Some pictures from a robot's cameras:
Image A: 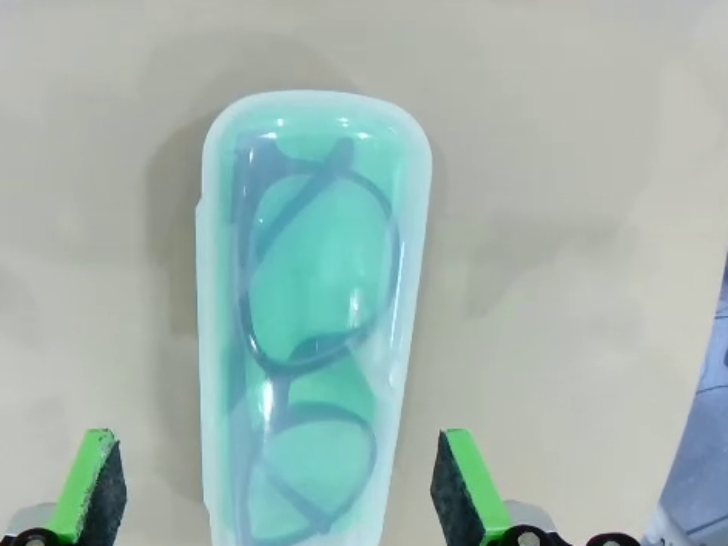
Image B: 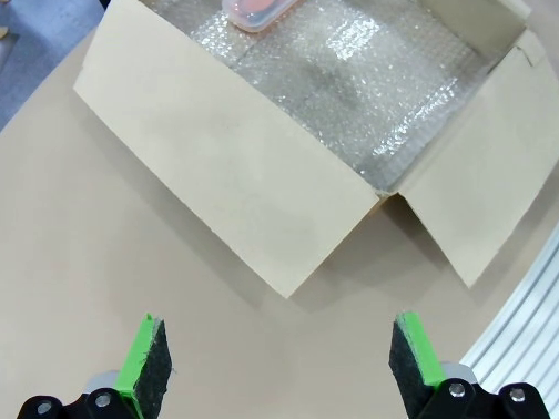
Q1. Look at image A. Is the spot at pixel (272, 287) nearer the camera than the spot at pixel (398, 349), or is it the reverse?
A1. spot at pixel (272, 287)

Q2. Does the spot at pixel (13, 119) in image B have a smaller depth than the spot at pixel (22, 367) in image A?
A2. no

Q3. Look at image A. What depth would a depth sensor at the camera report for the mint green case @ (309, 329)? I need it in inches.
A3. 6.1

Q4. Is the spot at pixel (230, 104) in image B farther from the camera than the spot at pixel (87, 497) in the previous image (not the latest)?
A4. yes

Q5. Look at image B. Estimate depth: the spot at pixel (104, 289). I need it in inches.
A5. 15.8

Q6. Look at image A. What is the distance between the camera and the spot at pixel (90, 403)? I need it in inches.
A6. 6.8

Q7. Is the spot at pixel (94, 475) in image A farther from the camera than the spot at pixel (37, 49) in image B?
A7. no

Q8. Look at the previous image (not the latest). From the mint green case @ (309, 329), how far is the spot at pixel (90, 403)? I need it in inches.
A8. 3.4

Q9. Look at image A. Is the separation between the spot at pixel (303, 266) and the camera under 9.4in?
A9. yes

